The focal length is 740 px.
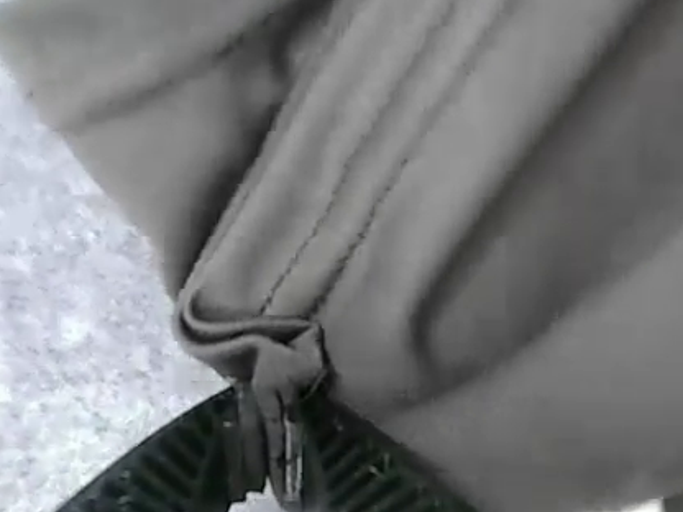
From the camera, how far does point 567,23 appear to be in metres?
0.112

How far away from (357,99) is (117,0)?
3.9cm

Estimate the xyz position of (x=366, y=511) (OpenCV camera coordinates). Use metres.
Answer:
(0.003, 0.033, 0.096)

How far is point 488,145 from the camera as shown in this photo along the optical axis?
116 mm

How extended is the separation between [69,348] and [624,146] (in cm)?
9.8

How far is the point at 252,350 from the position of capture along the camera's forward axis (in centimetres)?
12.2

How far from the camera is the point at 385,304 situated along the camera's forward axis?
0.397 ft

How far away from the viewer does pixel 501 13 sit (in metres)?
0.112

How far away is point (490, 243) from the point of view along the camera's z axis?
4.81 inches

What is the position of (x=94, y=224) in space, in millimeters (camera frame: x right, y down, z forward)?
(-42, -5, 126)

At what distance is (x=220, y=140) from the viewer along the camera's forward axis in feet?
0.389

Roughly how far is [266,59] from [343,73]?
0.042 feet

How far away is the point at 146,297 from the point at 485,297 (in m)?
0.057

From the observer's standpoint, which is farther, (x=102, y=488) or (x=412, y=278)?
(x=412, y=278)

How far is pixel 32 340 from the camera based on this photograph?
128 mm

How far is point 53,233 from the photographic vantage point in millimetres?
126

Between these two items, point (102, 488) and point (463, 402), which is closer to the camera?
point (102, 488)

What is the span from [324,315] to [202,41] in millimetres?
47

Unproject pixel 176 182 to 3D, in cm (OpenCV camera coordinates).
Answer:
(-2.6, -1.2, 11.8)

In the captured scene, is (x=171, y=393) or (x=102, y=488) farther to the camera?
(x=171, y=393)
